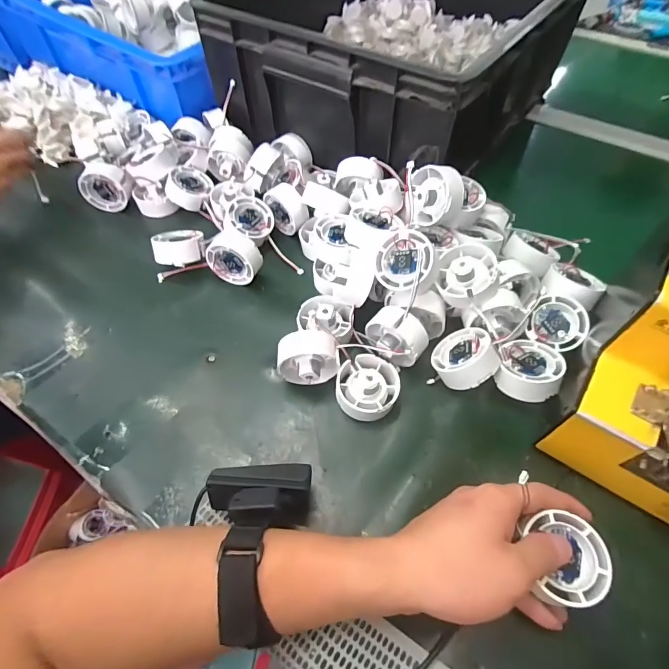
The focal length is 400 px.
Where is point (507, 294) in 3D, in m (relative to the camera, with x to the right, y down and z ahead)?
(0.156, -0.036, 0.361)

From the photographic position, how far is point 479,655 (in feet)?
0.892

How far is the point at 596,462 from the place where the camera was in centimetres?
31.3

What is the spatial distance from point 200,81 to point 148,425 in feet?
1.457

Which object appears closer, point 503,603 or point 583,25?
point 503,603

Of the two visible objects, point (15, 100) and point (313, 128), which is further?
point (15, 100)

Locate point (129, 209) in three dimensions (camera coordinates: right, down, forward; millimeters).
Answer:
(-269, -163, 526)

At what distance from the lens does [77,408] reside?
0.365 m

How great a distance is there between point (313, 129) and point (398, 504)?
0.461 metres

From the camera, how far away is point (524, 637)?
0.279m

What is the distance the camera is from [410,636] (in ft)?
0.860

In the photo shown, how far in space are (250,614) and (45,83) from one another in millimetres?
786

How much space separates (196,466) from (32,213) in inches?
16.36

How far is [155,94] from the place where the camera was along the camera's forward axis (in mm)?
552

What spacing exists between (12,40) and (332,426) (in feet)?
2.739

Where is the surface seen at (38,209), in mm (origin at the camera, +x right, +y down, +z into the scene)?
(-381, -160, 516)

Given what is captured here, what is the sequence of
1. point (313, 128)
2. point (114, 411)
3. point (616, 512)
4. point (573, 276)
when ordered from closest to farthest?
point (616, 512), point (114, 411), point (573, 276), point (313, 128)

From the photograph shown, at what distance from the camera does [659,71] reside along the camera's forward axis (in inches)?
30.63

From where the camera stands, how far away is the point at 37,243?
50.6cm

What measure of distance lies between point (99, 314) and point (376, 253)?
301 millimetres

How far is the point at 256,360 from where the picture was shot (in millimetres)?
390

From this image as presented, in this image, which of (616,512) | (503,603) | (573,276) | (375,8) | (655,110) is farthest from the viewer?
(655,110)

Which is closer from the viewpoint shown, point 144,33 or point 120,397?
point 120,397
